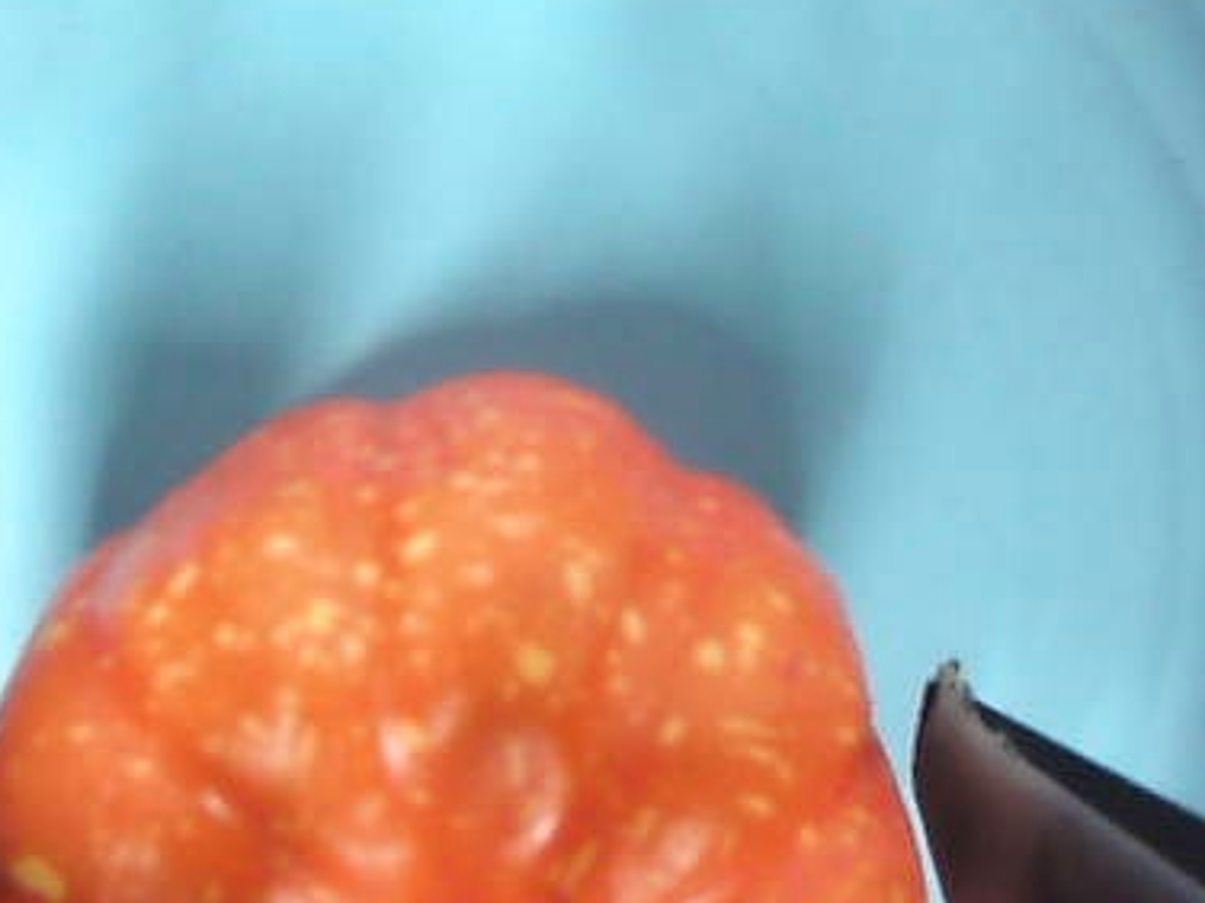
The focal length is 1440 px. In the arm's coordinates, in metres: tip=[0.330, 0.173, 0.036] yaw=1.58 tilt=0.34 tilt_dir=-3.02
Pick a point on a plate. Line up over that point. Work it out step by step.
Plate: at (24, 84)
Going straight down, the gripper lands at: (415, 719)
Error right in the picture ≈ -0.041 m
Error up in the picture ≈ 0.062 m
Picture right, in the arm's axes = (cos(yaw), sin(yaw)) = (cos(1.58), sin(1.58)) = (-0.009, 1.000)
Picture up, in the arm's axes = (-sin(yaw), cos(yaw)) = (-1.000, -0.009)
Move = error right × picture right + error up × picture up = -0.041 × (-0.009, 1.000) + 0.062 × (-1.000, -0.009) = (-0.062, -0.042) m
Target = tip + move = (0.330, 0.173) + (-0.062, -0.042) = (0.268, 0.131) m
Distance to move = √((-0.062)² + (-0.042)²) = 0.075 m
Lined up already (within 0.02 m)? 0.075 ≥ 0.02, so no
